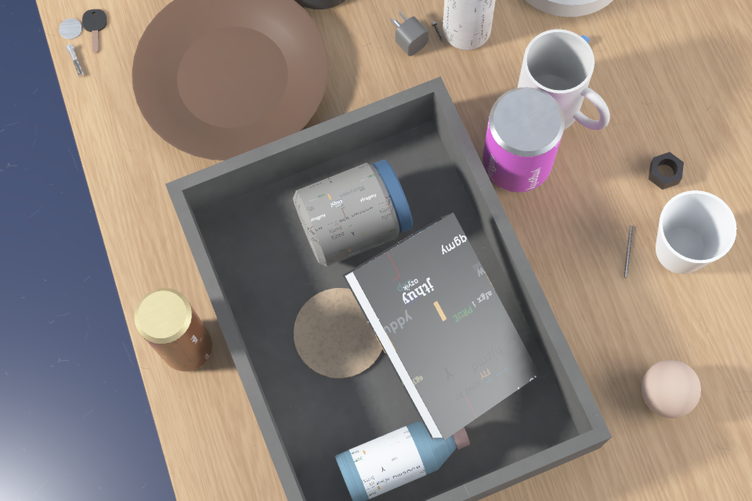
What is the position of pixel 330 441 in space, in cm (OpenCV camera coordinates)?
(-4.5, 19.0, 120.6)

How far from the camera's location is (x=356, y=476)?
114.6cm

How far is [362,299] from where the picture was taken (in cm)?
113.6

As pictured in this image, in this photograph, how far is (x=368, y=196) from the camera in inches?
47.02

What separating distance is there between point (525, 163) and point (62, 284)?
1162 mm

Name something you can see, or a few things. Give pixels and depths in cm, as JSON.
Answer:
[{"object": "cup", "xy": [694, 232], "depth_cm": 126.1}, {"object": "can", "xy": [173, 329], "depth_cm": 110.9}]

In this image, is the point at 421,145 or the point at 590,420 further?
the point at 421,145

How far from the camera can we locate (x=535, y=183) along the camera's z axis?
4.144 ft

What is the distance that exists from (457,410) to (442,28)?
0.437 metres

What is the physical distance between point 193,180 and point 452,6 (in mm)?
321

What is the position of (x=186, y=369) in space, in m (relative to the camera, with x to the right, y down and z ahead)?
(-0.190, 0.120, 1.222)

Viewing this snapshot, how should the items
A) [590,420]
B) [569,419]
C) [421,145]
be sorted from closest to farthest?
[590,420] → [569,419] → [421,145]

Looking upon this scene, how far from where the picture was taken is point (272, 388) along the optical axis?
1.223 m

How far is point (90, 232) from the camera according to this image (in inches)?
84.52

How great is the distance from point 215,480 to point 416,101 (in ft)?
1.414

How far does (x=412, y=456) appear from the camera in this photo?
1151 millimetres

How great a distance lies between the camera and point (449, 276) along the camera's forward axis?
1.160m

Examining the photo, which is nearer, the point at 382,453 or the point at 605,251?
the point at 382,453
